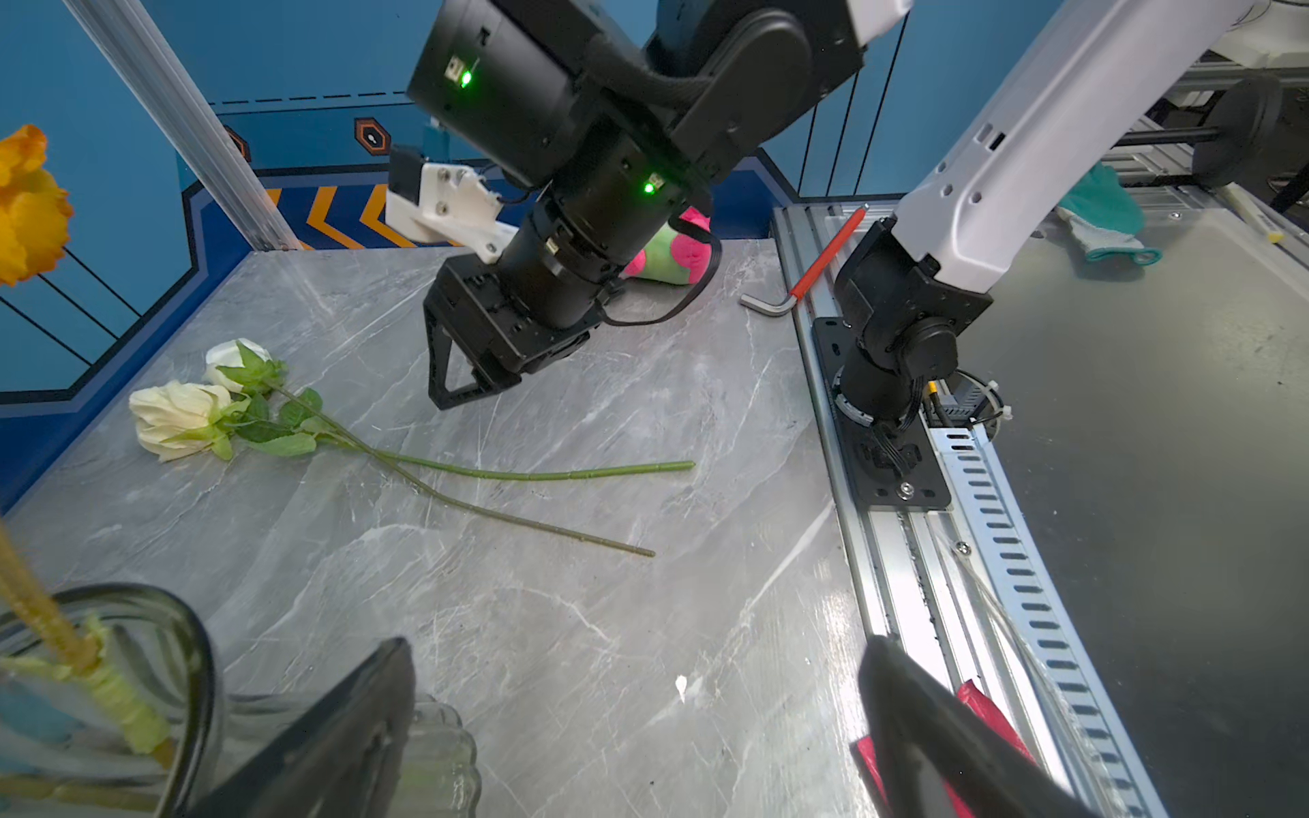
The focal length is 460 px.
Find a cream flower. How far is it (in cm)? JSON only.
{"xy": [179, 410], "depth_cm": 39.9}
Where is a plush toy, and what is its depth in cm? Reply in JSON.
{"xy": [675, 257], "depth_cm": 47.9}
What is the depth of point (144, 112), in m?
0.536
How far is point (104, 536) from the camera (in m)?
0.380
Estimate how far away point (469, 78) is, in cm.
17.0
